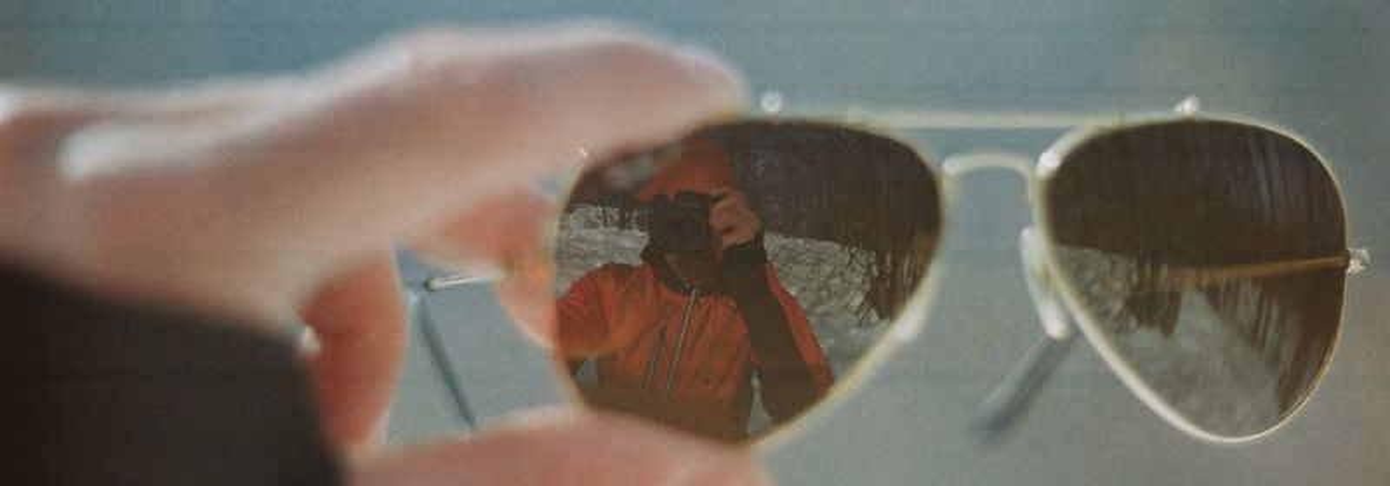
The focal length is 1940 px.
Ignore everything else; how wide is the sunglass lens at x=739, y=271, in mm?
60 millimeters
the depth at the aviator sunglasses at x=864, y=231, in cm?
28.8 centimeters
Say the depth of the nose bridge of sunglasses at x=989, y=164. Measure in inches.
12.1 inches
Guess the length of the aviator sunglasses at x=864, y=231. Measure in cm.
14.4 centimeters
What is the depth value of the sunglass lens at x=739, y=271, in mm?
281 millimeters
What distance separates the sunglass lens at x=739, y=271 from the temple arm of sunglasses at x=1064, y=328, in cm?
5.9 centimeters
